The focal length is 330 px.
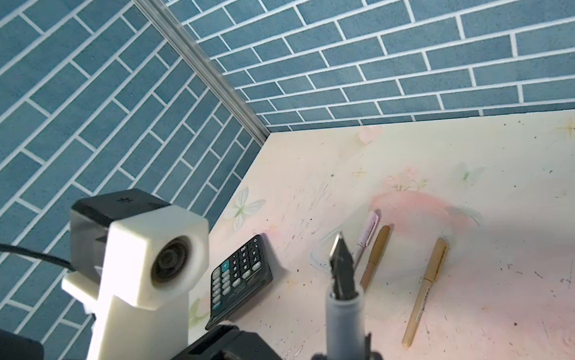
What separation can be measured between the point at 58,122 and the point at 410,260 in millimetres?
624

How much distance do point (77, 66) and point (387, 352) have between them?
0.68m

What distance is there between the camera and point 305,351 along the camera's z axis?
455 millimetres

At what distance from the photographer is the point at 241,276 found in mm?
591

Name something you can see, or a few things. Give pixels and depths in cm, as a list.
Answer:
- pink pen (365, 233): 49.8 cm

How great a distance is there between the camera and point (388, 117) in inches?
24.92

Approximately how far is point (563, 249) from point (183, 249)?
0.41 m

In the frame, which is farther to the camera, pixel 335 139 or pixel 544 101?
pixel 335 139

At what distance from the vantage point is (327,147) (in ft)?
2.30

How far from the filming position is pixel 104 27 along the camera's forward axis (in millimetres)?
681

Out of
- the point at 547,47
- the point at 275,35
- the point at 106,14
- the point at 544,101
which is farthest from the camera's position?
the point at 106,14

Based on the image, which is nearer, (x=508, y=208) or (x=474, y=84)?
(x=508, y=208)

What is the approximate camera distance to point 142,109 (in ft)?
2.40

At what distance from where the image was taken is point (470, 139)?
0.49m

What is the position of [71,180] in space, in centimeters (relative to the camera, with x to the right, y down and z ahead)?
(-37.1, 0.2, 65.4)

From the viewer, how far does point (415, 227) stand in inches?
18.07

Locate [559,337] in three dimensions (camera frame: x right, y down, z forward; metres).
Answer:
(0.274, 0.149, 0.288)

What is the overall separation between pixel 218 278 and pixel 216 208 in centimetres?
24.3
